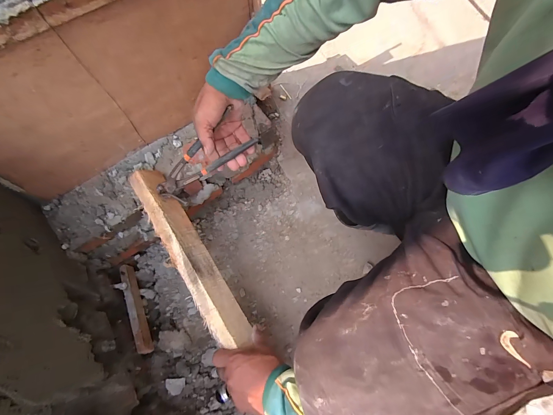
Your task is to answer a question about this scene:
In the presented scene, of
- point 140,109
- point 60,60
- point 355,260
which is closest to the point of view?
point 60,60

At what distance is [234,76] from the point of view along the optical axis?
16.03 inches

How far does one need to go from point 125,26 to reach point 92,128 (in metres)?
0.193

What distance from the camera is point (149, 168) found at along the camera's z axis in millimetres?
573

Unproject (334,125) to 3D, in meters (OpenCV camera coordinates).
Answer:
(0.064, -0.090, 0.289)

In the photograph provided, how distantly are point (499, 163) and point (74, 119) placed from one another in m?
0.578

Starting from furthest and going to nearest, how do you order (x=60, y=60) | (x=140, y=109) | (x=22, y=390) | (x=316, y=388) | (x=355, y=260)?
1. (x=355, y=260)
2. (x=140, y=109)
3. (x=60, y=60)
4. (x=22, y=390)
5. (x=316, y=388)

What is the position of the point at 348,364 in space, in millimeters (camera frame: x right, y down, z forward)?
(66, 144, 241)

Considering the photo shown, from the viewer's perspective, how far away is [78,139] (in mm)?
484

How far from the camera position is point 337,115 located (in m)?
0.286

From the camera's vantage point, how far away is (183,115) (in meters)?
0.578

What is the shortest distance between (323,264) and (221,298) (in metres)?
0.281

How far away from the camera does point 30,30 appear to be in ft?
1.064

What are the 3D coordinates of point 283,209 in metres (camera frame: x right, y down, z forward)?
(0.018, 0.006, 0.714)

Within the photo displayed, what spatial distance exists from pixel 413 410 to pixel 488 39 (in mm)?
336

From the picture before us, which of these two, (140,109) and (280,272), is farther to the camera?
(280,272)

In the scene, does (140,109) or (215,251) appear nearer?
(140,109)

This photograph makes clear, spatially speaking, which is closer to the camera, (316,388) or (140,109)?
(316,388)

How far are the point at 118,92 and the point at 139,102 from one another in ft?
0.129

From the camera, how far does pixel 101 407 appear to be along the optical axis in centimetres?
39.9

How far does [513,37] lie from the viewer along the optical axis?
0.201m

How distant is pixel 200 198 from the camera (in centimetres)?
65.0

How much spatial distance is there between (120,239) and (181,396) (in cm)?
36.5
